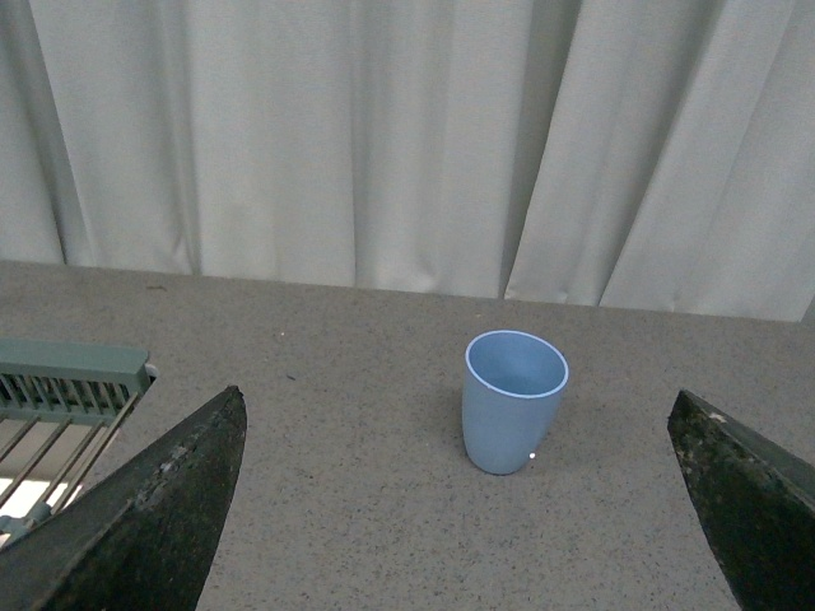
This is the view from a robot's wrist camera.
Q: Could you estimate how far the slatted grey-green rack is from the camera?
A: I'd say 493 mm.
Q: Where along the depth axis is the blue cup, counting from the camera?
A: Estimated at 438 mm.
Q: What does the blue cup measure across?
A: Approximately 71 mm.
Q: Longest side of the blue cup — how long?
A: It comes to about 115 mm.
